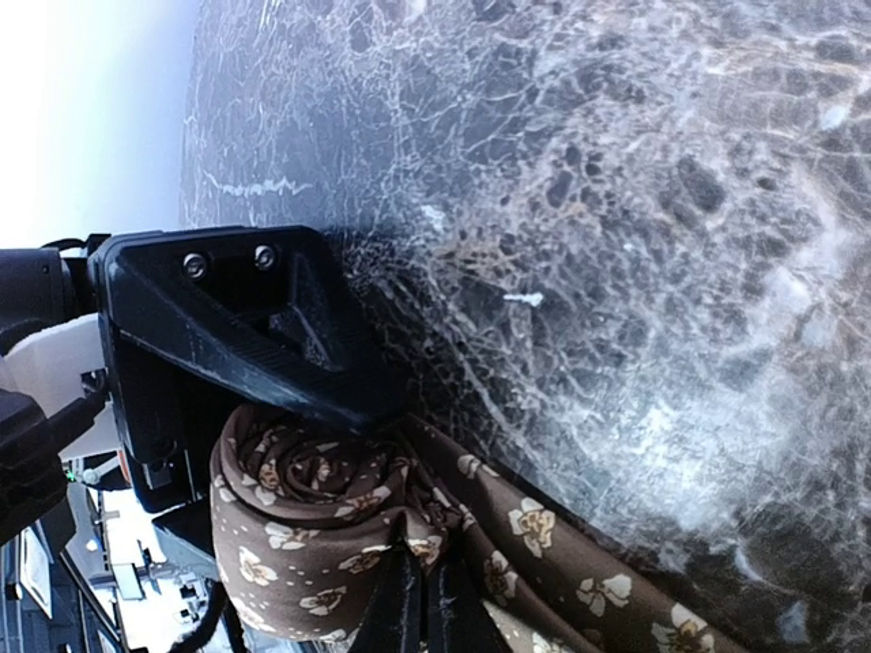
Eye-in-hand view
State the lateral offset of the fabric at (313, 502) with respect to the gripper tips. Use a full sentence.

The left-right offset of the fabric with respect to the end effector is 2.2 cm left.

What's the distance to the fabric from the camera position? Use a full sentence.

Measured from the camera, the fabric is 8.6 cm away.

